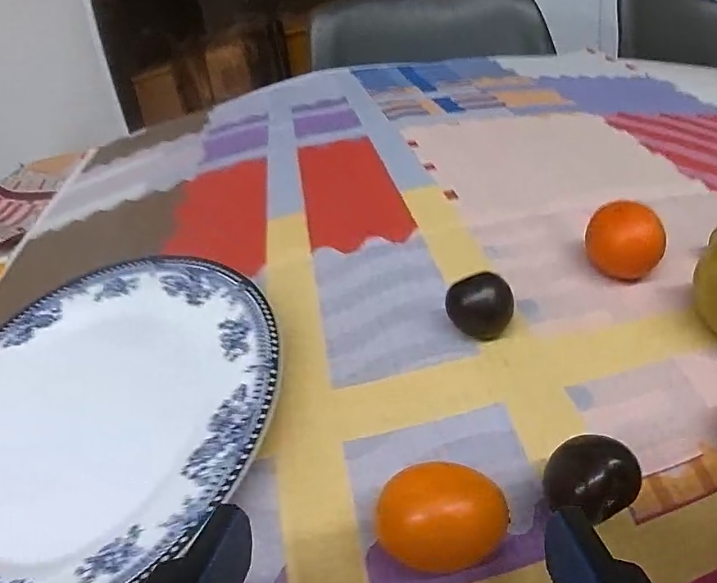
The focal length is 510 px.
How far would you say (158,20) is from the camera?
1.112 meters

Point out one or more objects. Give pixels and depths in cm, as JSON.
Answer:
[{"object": "dark plum", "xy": [592, 481], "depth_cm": 12.2}, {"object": "blue-rimmed white plate", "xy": [93, 432], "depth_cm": 19.0}, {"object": "small orange", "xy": [441, 518], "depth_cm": 11.9}]

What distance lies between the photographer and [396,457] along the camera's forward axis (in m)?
0.165

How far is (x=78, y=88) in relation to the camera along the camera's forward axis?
52.17 inches

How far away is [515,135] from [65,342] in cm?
35.3

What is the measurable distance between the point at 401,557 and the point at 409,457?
4.5 cm

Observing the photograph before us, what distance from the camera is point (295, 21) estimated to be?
3.820ft

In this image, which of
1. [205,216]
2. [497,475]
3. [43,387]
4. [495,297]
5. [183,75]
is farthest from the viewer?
[183,75]

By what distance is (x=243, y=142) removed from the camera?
0.461 m

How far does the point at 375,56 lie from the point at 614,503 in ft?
2.197

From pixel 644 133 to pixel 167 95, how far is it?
1181 mm

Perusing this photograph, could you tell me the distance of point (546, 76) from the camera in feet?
1.799

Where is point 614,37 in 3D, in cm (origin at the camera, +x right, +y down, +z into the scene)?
(64.1, -70.5, 108.9)

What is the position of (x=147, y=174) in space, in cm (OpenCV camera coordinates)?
(-20.1, -11.8, 44.7)

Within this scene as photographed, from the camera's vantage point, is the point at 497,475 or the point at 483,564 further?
the point at 497,475

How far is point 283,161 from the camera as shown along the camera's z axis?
397 millimetres

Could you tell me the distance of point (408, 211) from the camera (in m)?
0.297

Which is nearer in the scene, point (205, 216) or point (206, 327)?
point (206, 327)
